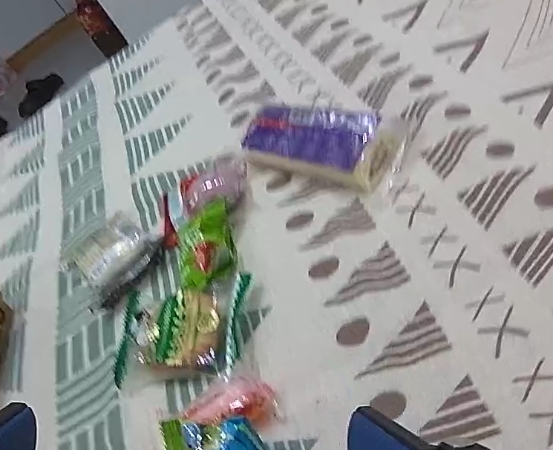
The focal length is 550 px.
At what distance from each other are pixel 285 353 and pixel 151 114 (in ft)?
1.096

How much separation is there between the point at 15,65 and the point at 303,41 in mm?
2579

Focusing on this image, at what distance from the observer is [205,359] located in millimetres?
280

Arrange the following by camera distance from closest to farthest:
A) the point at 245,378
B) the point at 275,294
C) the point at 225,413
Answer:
the point at 225,413 < the point at 245,378 < the point at 275,294

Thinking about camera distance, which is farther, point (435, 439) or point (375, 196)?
point (375, 196)

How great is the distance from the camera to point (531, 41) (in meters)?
0.337

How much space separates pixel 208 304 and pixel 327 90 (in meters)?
0.203

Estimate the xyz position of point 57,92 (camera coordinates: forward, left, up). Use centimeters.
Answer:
(204.6, 85.3, 54.5)

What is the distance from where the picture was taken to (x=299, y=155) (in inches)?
13.84

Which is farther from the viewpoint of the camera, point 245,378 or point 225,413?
point 245,378

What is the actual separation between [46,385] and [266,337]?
0.534ft

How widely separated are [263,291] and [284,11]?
335mm

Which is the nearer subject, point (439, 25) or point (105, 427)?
point (105, 427)

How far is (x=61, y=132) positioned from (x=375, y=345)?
1.663 feet

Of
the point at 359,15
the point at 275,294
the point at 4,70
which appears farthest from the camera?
the point at 4,70

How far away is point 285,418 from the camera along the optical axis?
0.810 feet

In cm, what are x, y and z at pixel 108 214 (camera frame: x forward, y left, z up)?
(44.1, 13.7, 1.0)

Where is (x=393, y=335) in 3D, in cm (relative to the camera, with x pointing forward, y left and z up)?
(25.2, -5.5, -5.0)

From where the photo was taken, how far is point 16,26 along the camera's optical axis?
2.496m

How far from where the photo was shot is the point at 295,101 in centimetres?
42.6

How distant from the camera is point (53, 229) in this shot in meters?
0.479

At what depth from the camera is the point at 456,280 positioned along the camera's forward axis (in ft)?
0.836

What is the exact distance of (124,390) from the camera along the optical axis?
29.9 centimetres
